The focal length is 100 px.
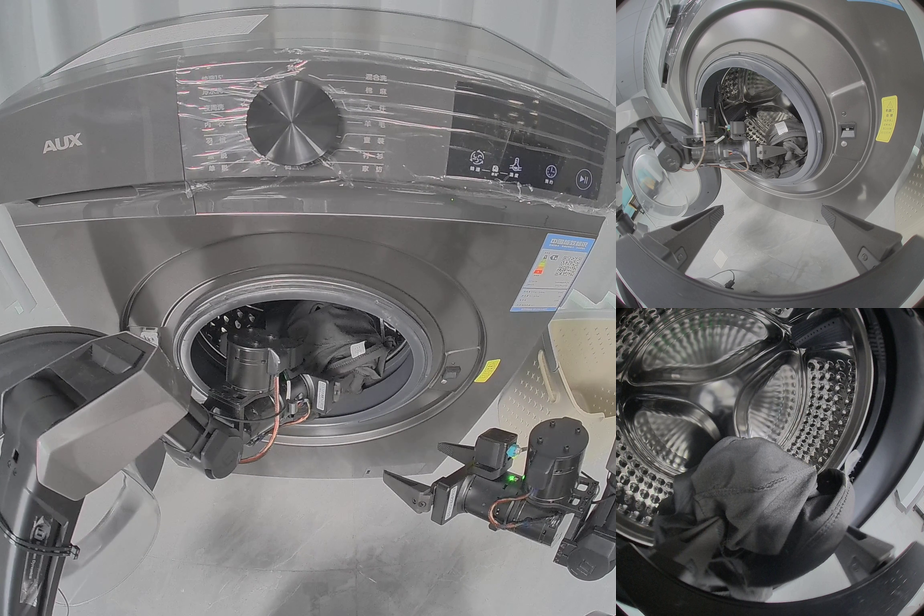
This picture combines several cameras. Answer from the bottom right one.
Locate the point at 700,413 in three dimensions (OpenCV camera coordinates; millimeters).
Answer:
(-141, -99, 176)

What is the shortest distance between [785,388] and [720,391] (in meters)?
0.199

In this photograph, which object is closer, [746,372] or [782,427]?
[746,372]

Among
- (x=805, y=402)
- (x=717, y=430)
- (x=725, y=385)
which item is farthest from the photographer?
(x=805, y=402)

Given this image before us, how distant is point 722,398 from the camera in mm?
177

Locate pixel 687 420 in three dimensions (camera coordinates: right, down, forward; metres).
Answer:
(-0.174, -0.087, 0.175)

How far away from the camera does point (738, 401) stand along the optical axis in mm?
194

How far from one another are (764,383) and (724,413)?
0.123 m

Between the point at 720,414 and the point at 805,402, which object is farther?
the point at 805,402

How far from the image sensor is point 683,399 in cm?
14.6

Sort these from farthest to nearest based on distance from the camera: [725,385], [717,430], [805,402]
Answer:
[805,402]
[717,430]
[725,385]

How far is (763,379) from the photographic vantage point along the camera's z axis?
205 mm

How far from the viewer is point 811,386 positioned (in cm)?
25.2

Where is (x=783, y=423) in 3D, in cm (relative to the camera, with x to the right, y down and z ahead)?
(4.7, -13.3, 34.4)

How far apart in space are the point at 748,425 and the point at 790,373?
0.203 m

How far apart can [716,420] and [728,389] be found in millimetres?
68

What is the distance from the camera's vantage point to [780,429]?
35.2 centimetres

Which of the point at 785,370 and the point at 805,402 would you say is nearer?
the point at 785,370

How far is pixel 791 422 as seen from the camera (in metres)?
0.344

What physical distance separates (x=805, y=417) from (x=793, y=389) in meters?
0.099

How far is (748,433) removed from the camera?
0.830ft

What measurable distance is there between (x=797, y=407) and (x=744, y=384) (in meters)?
0.200

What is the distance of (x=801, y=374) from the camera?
0.811 ft
